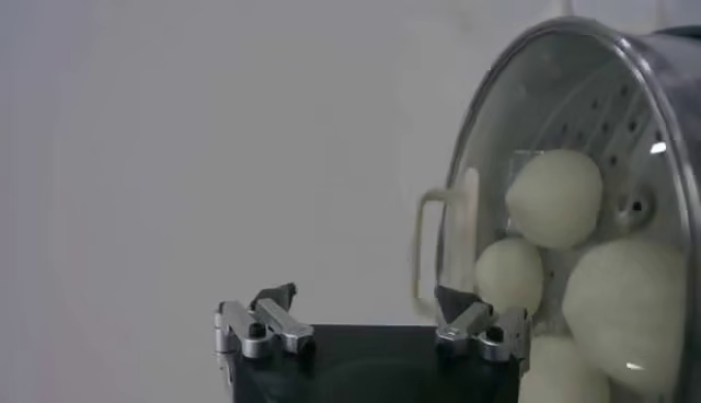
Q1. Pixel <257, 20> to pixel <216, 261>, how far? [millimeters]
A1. around 411 mm

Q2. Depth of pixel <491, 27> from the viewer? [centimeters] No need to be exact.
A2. around 61 cm

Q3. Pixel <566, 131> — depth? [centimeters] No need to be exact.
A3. around 29 cm

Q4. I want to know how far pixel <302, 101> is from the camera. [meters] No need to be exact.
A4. around 0.59 m

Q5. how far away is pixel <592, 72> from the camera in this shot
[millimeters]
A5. around 260 mm

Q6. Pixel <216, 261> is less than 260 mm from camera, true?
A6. no

